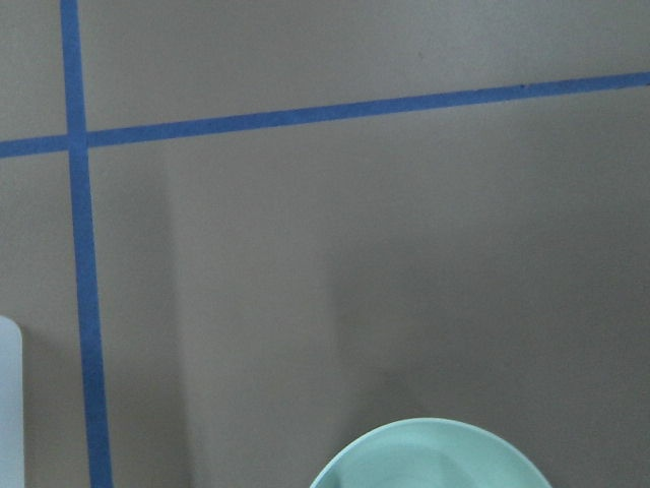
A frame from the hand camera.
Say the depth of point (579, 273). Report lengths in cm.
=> 27 cm
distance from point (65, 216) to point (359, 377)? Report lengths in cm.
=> 17 cm
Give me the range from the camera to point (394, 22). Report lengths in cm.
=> 30 cm
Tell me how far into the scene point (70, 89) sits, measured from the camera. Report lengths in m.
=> 0.27 m
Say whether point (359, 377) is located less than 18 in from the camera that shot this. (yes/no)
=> yes
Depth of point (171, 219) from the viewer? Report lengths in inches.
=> 10 in
